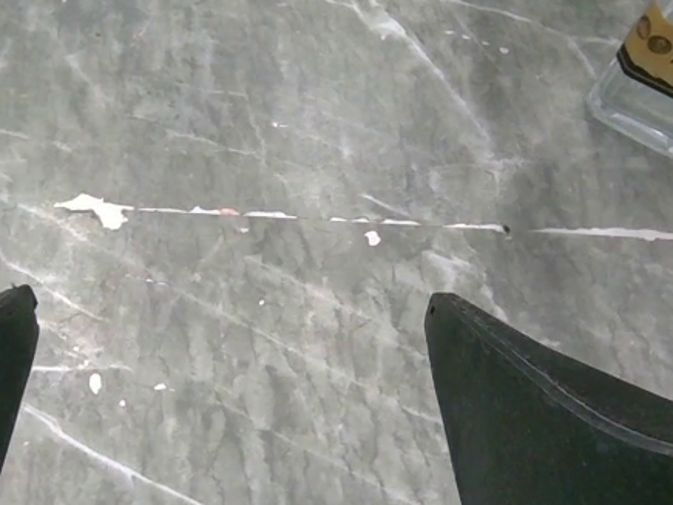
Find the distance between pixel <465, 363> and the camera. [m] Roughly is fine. Approx. 0.13 m.
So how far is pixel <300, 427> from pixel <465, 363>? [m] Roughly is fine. Approx. 0.18 m.
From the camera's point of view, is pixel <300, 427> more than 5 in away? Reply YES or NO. YES.
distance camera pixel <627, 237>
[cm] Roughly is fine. Approx. 33 cm.
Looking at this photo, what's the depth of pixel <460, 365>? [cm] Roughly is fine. Approx. 13 cm.
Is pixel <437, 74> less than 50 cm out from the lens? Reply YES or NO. YES.
